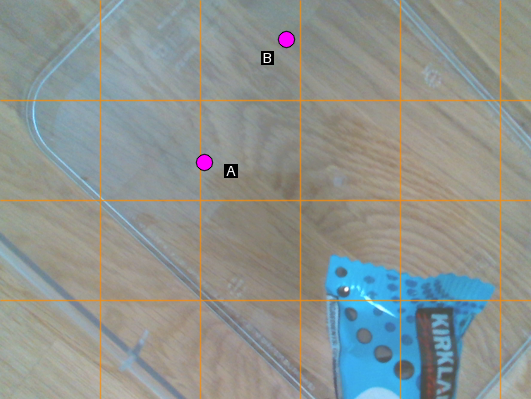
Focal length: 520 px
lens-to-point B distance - 22.6cm
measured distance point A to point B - 6.4cm
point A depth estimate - 22.4cm
